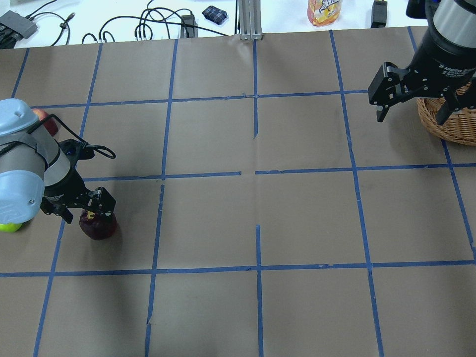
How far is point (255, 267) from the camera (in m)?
0.79
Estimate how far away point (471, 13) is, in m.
0.34
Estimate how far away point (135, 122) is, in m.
0.97
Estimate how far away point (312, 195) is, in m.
0.85
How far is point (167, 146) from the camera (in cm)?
93.6
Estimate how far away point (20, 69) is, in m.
1.08
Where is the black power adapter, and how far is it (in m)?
(379, 9), 1.161 m
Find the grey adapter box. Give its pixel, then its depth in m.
(25, 27), 1.228 m
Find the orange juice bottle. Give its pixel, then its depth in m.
(320, 13), 1.143 m
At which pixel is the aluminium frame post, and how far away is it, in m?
(250, 28), 1.027 m
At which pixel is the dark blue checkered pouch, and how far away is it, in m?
(216, 15), 1.206 m
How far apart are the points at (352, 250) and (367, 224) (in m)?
0.07
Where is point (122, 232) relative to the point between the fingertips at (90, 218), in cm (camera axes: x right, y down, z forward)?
5.2, 4.0, 5.3
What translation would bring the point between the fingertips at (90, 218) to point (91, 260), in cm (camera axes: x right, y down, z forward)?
-0.8, 9.9, 2.6
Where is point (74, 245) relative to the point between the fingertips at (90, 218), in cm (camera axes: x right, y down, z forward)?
-6.1, 7.0, 4.7
